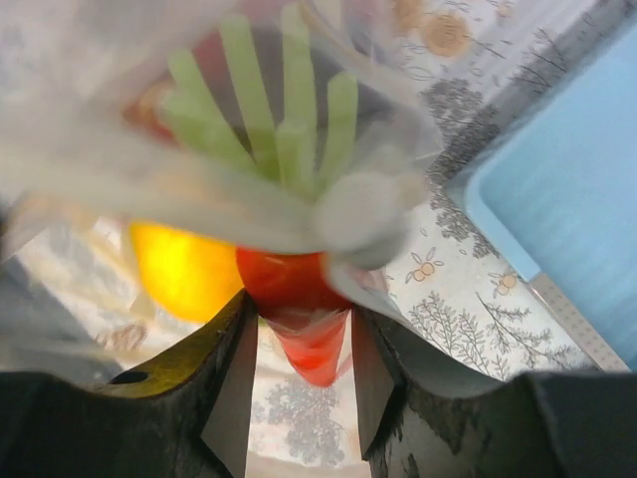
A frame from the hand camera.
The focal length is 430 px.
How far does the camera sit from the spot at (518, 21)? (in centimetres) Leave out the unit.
30.1
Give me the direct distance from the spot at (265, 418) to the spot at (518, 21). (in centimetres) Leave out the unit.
34.7
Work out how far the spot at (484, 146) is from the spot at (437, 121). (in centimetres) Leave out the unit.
3.8
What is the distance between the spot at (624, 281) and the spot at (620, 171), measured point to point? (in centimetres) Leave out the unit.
8.0
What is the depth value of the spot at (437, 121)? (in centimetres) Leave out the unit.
31.0
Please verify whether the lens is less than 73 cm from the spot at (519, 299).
yes
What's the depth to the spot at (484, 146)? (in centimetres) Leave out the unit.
31.1
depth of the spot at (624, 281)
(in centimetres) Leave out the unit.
31.9
